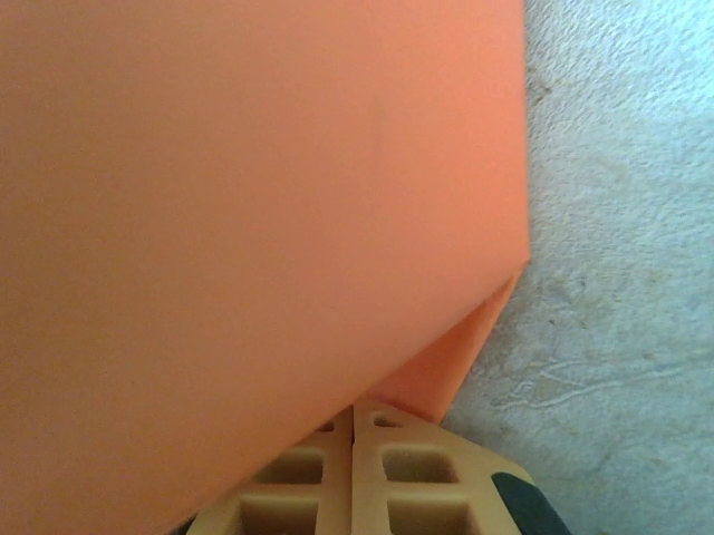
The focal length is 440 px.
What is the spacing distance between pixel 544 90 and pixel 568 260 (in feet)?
0.082

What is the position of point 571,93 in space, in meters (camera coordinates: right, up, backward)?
(0.031, 0.024, -0.062)

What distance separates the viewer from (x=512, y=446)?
7.3cm

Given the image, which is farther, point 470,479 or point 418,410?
point 418,410

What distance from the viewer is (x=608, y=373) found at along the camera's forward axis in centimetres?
6.2

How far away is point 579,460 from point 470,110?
54 mm

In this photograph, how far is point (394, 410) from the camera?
87 mm

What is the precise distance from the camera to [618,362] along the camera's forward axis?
2.41 inches

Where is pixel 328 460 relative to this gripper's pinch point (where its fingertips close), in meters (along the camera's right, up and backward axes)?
(-0.005, 0.003, 0.026)

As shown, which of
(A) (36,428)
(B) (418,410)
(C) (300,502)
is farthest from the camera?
(B) (418,410)

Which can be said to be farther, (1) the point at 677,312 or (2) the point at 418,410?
(2) the point at 418,410

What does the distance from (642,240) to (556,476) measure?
0.127 feet

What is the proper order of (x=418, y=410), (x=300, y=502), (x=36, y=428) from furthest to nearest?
(x=418, y=410)
(x=300, y=502)
(x=36, y=428)

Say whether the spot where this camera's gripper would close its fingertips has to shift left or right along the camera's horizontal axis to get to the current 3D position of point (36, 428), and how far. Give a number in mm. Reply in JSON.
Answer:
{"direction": "left", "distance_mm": 29}

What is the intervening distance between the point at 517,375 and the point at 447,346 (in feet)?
0.039

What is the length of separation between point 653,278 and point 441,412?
41 mm

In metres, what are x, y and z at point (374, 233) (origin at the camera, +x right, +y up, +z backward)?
(0.002, 0.004, -0.053)

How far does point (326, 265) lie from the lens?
5.0 centimetres

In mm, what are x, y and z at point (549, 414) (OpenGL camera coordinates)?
(31, -23, -68)

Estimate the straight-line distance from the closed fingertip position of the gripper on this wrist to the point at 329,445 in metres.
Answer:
0.022

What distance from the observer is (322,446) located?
0.236 ft

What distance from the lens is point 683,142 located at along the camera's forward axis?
2.13 inches

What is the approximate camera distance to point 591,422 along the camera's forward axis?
6.4 centimetres

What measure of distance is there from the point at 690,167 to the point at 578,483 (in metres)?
0.048

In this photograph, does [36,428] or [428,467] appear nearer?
[36,428]

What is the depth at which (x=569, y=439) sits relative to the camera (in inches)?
2.63
